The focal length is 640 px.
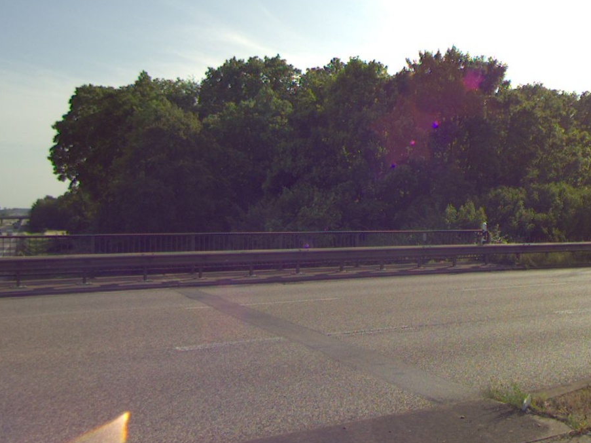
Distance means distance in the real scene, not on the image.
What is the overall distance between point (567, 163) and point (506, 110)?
500cm

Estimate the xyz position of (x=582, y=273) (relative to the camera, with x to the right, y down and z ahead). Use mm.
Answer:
(7327, 1267, 15970)

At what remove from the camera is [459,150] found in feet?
97.9

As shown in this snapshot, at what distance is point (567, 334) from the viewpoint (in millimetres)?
7259

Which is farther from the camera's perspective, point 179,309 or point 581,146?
point 581,146

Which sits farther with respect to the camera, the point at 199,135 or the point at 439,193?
the point at 199,135

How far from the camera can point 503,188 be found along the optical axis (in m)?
26.5

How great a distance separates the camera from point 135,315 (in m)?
9.53

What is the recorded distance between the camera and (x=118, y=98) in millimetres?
72577

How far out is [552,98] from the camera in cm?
3465

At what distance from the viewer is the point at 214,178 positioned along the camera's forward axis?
2327 inches

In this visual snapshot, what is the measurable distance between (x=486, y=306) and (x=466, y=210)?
14054 mm

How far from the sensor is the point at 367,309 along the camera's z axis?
32.4 feet

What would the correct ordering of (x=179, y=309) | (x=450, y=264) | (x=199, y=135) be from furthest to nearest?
(x=199, y=135), (x=450, y=264), (x=179, y=309)

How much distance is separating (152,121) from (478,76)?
3176 cm

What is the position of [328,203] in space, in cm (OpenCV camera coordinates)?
(138, -69, 2592)

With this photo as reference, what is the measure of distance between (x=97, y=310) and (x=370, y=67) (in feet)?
75.7

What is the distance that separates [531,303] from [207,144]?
4792cm

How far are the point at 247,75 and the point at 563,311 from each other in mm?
65426

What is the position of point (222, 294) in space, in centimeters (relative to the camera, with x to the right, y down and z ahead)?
(-135, 131, 1223)

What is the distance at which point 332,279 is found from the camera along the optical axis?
14.8 metres

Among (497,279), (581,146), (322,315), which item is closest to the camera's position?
(322,315)

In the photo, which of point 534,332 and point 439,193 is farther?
point 439,193
